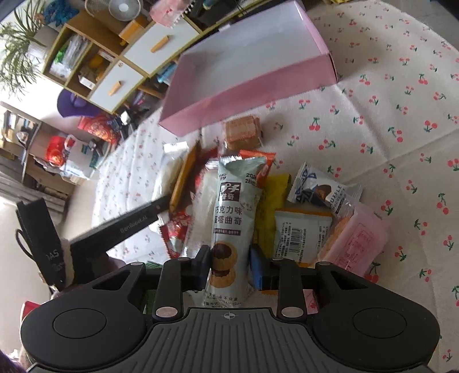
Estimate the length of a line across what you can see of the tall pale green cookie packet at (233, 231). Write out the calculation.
True span ≈ 2.5 cm
Opposite edges: (212, 229), (252, 233)
Span in pixels = √((252 − 212)² + (233 − 229)²) = 40 px
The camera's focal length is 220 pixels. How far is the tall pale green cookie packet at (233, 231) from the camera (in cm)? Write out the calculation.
Distance = focal length × true span ÷ span in pixels = 220 × 2.5 ÷ 40 = 13.8 cm
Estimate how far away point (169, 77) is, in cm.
105.4
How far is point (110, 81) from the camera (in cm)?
94.9
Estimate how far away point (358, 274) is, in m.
0.127
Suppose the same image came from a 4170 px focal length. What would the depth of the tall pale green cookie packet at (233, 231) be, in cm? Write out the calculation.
Distance = focal length × true span ÷ span in pixels = 4170 × 2.5 ÷ 40 = 260.6 cm
